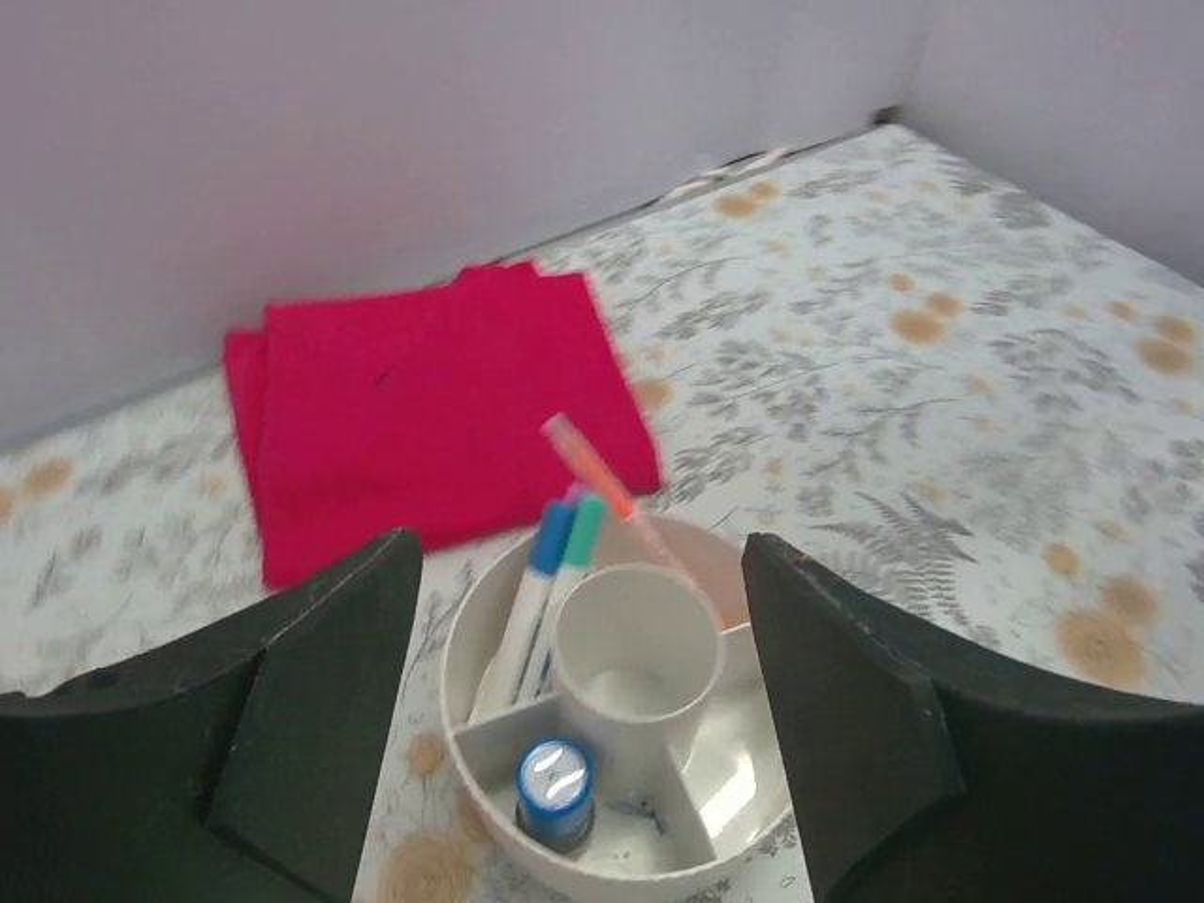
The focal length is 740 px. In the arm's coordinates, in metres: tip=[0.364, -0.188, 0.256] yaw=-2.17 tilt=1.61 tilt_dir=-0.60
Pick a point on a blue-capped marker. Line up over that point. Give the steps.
Blue-capped marker: pixel (554, 776)
Spot straight below the gripper: (567, 787)
Error right in the image ~ -0.005 m
Error up in the image ~ 0.004 m
Image right, in the arm's axes = (cos(yaw), sin(yaw)) = (cos(-2.17), sin(-2.17)) = (-0.564, -0.826)
Image up, in the arm's axes = (-sin(yaw), cos(yaw)) = (0.826, -0.564)
Move = error right * image right + error up * image up = -0.005 * (-0.564, -0.826) + 0.004 * (0.826, -0.564) = (0.006, 0.002) m
Target = tip + move = (0.364, -0.188) + (0.006, 0.002) = (0.370, -0.186) m
Distance to move = sqrt(0.006**2 + 0.002**2) = 0.006 m
Lined up to begin with (within 0.02 m)? 0.006 < 0.02, so yes
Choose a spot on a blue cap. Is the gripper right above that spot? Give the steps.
Blue cap: pixel (557, 516)
Spot straight below the gripper: (567, 787)
Error right in the image ~ -0.007 m
Error up in the image ~ 0.097 m
Image right, in the arm's axes = (cos(yaw), sin(yaw)) = (cos(-2.17), sin(-2.17)) = (-0.564, -0.826)
Image up, in the arm's axes = (-sin(yaw), cos(yaw)) = (0.826, -0.564)
Move = error right * image right + error up * image up = -0.007 * (-0.564, -0.826) + 0.097 * (0.826, -0.564) = (0.084, -0.049) m
Target = tip + move = (0.364, -0.188) + (0.084, -0.049) = (0.448, -0.237) m
Distance to move = sqrt(0.084**2 + (-0.049)**2) = 0.097 m
Lined up (within 0.02 m)? 0.097 >= 0.02, so no
